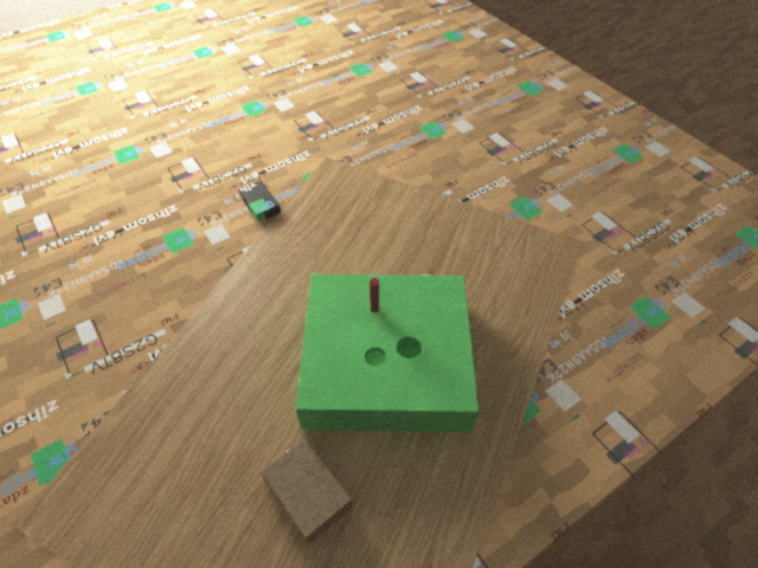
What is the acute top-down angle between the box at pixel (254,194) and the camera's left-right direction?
57°

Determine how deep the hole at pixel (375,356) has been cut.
0.2 inches

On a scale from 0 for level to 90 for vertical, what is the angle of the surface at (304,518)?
0°

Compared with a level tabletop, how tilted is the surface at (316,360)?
0°

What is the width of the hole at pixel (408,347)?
0.9 inches

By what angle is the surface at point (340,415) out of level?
89°

